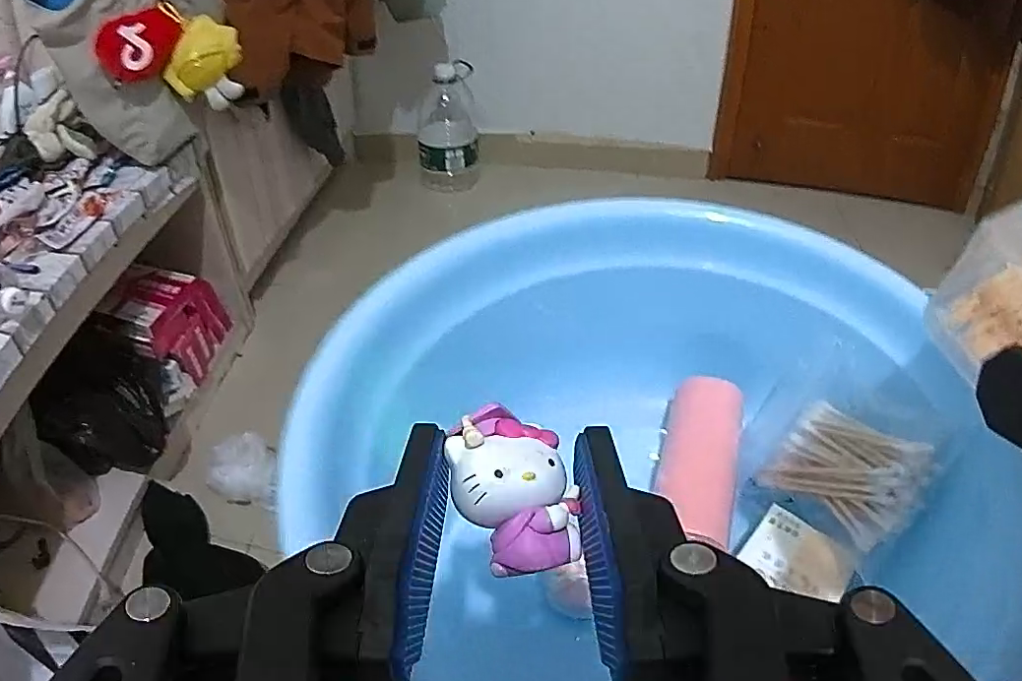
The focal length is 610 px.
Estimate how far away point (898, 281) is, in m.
0.226
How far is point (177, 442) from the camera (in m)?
0.888
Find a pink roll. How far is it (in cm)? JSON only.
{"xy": [696, 475], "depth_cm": 23.1}
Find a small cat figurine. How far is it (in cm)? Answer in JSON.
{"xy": [510, 475], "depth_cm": 11.1}
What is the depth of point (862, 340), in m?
0.235
